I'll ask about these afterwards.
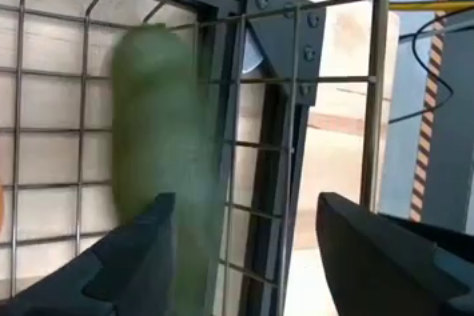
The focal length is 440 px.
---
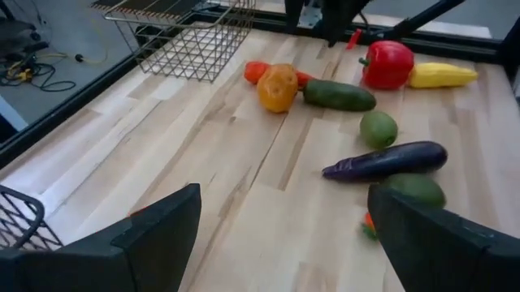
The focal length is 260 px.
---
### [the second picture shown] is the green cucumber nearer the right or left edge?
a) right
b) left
a)

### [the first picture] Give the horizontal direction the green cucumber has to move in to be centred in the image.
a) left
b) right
b)

